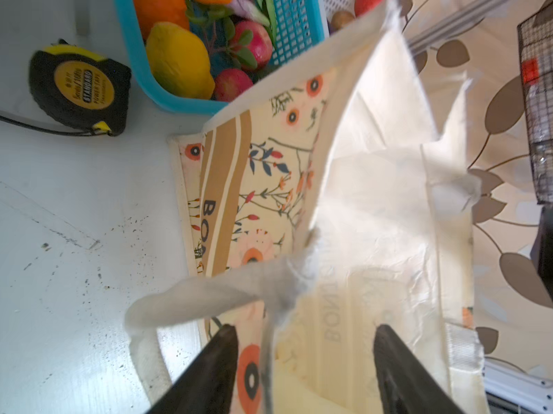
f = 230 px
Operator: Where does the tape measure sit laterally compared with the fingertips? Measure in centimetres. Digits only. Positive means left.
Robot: 20.9
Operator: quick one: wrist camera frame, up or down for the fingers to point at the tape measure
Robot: up
